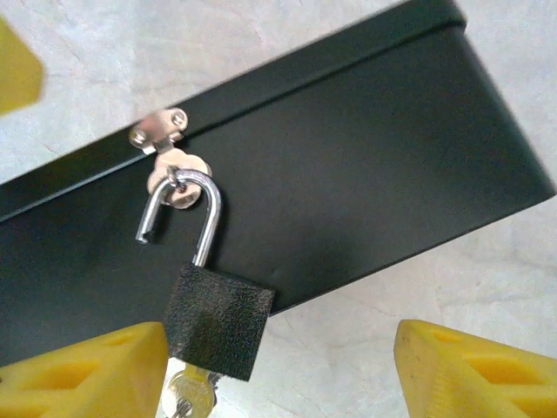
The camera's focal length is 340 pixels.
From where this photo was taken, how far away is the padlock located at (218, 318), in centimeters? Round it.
11

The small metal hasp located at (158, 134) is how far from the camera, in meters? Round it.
0.13

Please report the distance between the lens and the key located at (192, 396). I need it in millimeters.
109

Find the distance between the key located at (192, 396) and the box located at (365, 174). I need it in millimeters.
94

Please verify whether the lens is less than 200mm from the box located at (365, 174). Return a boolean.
true

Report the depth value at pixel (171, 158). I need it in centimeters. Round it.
13

